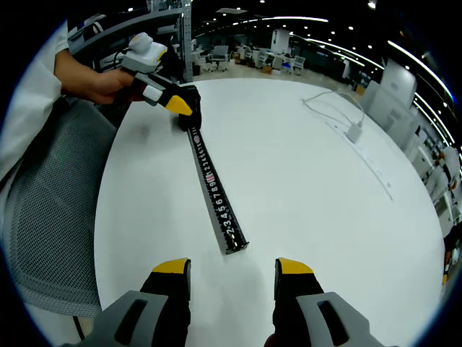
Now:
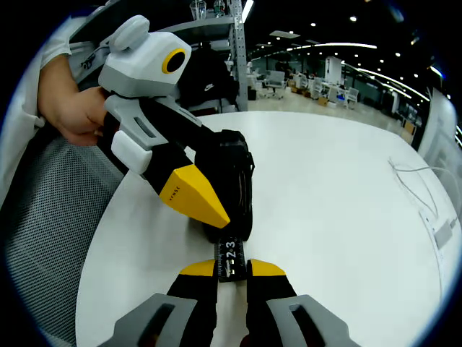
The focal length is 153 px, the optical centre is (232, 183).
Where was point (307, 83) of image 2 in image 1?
[252, 54]
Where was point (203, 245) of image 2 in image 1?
[181, 133]
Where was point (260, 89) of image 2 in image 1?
[203, 64]
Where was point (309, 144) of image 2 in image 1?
[235, 93]
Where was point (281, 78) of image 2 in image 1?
[225, 51]
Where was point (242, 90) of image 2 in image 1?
[187, 67]
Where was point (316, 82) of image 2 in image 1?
[261, 53]
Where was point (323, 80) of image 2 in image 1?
[268, 50]
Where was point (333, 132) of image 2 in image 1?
[256, 86]
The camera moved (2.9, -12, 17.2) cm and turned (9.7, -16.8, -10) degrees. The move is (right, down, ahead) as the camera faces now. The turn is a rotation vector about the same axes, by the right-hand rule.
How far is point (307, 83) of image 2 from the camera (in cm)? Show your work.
Match in image 1: (252, 54)
Lens distortion: too large to triangulate
Estimated depth ≈ 299.3 cm
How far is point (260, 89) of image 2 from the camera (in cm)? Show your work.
Match in image 1: (203, 64)
Lens distortion: too large to triangulate
Estimated depth ≈ 332.5 cm
